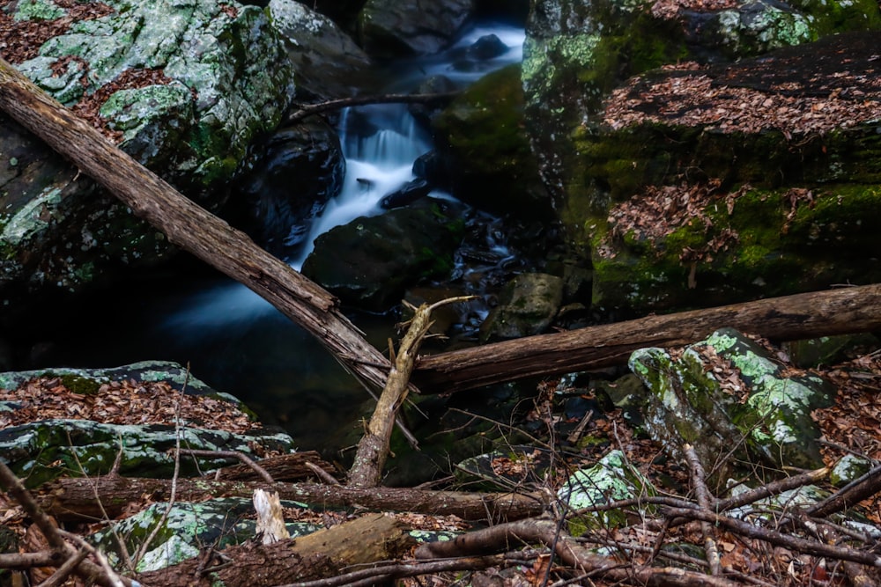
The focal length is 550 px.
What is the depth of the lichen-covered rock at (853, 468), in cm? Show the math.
Endpoints: (830, 483), (869, 461)
Physical size ≈ 33.3 cm
Apparent size = √((869 - 830)² + (483 - 461)²) = 45 px
Distance = focal length × physical size / apparent size = 550 × 33.3 / 45 = 407.0 cm
